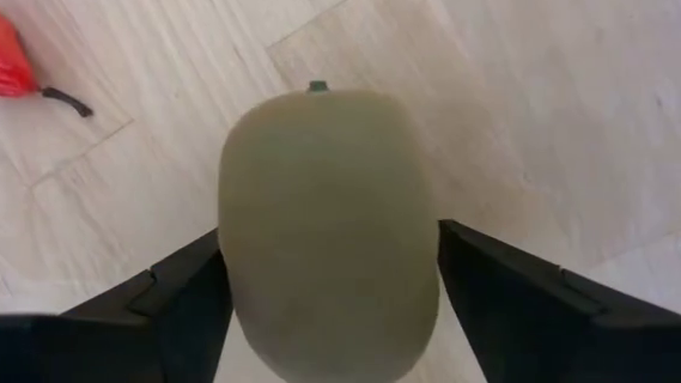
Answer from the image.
**Which side of the frame, right or left, would you cut away to lose the brown-green oval fruit at 327,228 while keeping the stem at 66,99?**
Right.

**If a hand at the photo's centre retreats from the stem at 66,99, does it go left or right?**
Right.

